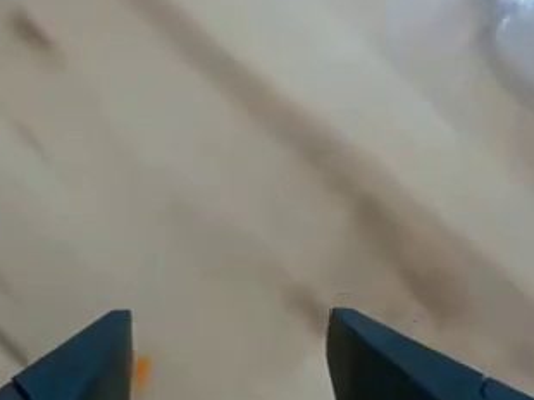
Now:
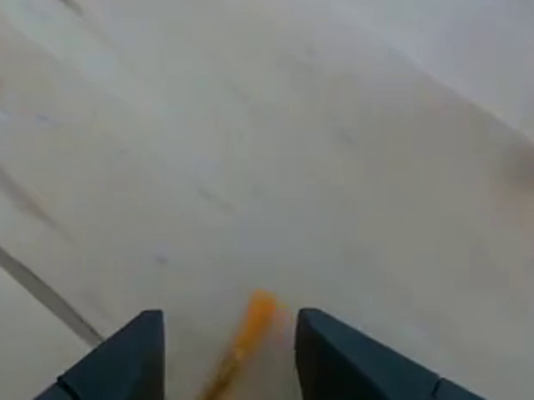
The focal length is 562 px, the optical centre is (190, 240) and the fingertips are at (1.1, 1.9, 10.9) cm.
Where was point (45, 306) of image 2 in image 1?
[1, 350]
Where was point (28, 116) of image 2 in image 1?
[3, 221]
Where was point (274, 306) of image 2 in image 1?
[149, 367]
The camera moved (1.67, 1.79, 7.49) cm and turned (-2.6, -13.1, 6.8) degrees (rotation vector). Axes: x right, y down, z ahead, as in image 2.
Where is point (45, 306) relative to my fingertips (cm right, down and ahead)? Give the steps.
Match in image 1: (1, 350)
Lens distortion: small
Corrected for the turn = (1, 350) rotated by (2.6, 13.1, -6.8) degrees = (149, 332)
Disparity in x = 149 − 45 = 104 px
Pixels from centre = 149 − 190 = -41 px
Depth = (focal length × move right − pixels from centre × move ahead) ÷ disparity = (562 × 1.67 − (-41) × 7.49) ÷ 104 = (938.54 − (-307.09)) ÷ 104 = 1245.63 ÷ 104 = 12.0 cm
Right of the camera = (x − centre x) × depth ÷ focal length = (45 − 190) × 12.0 ÷ 562 = -3.1 cm
Down from the camera = (y − centre y) × depth ÷ focal length = (306 − 240) × 12.0 ÷ 562 = 1.4 cm
From the fingertips = (right, down, depth) − fingertips = (-3.1, 1.4, 12.0) − (1.1, 1.9, 10.9) = (-4.2, -0.5, 1.1) cm
If I closed now, would that point be between the fingertips? maybe
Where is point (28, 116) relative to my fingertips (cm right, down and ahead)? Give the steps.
Match in image 1: (3, 221)
Lens distortion: small
Corrected for the turn = (3, 221) rotated by (2.6, 13.1, -6.8) degrees = (135, 211)
Disparity in x = 135 − 28 = 107 px
Pixels from centre = 135 − 190 = -55 px
Depth = (focal length × move right − pixels from centre × move ahead) ÷ disparity = (562 × 1.67 − (-55) × 7.49) ÷ 107 = (938.54 − (-411.95)) ÷ 107 = 1350.49 ÷ 107 = 12.6 cm
Right of the camera = (x − centre x) × depth ÷ focal length = (28 − 190) × 12.6 ÷ 562 = -3.6 cm
Down from the camera = (y − centre y) × depth ÷ focal length = (116 − 240) × 12.6 ÷ 562 = -2.8 cm
From the fingertips = (right, down, depth) − fingertips = (-3.6, -2.8, 12.6) − (1.1, 1.9, 10.9) = (-4.7, -4.7, 1.7) cm
If I closed now, would that point be between the fingertips? no
